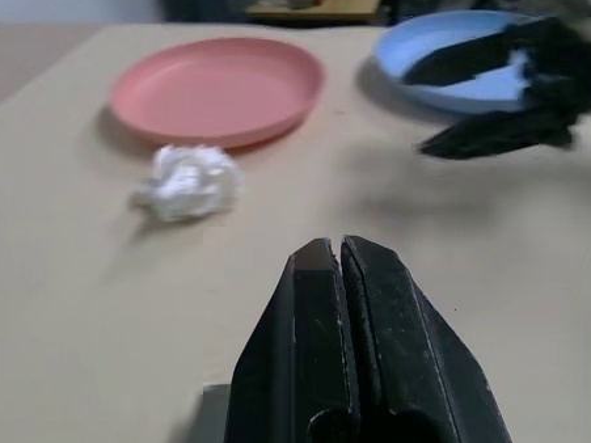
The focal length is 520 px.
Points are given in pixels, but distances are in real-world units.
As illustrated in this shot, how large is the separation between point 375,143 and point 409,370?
0.36m

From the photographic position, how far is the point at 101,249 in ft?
1.08

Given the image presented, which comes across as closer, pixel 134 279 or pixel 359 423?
pixel 359 423

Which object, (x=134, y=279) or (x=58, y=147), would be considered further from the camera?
(x=58, y=147)

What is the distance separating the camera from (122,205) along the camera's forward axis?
14.27 inches

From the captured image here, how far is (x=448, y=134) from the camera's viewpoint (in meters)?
0.31

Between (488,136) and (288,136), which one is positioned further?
(288,136)

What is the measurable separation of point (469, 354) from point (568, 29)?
0.910 feet

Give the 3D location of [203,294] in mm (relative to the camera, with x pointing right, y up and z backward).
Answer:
(-53, -42, -297)

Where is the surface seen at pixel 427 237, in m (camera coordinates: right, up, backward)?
(0.081, -0.010, -0.321)

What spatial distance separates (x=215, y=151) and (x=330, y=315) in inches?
11.34

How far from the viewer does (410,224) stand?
0.33m

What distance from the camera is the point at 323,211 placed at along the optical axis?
347 mm

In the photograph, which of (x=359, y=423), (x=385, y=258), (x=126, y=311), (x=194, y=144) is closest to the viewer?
(x=359, y=423)

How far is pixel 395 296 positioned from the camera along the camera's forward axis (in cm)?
7.2

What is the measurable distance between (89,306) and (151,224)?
0.07m

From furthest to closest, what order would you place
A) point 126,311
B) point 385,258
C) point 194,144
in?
point 194,144 > point 126,311 > point 385,258

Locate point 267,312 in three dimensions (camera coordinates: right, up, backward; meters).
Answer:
(-0.004, -0.013, -0.074)

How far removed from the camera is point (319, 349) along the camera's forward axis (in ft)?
0.21

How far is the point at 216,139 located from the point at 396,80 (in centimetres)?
16.7

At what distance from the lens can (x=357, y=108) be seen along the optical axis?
450 mm

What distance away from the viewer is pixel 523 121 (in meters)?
0.30
